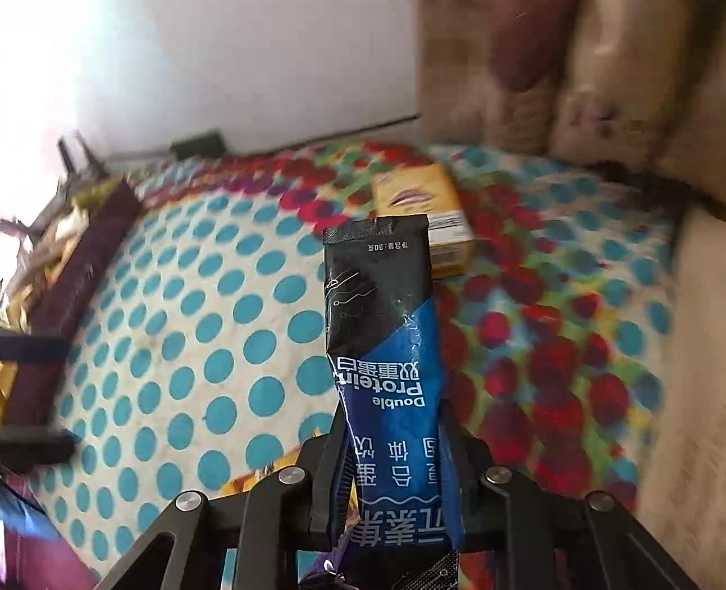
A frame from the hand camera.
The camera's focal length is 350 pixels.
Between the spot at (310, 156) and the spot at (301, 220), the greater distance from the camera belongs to the spot at (310, 156).
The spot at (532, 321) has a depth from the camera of 19 centimetres.
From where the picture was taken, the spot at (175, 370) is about 22 centimetres away.
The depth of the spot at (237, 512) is 7 centimetres.
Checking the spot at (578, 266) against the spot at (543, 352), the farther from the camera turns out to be the spot at (578, 266).
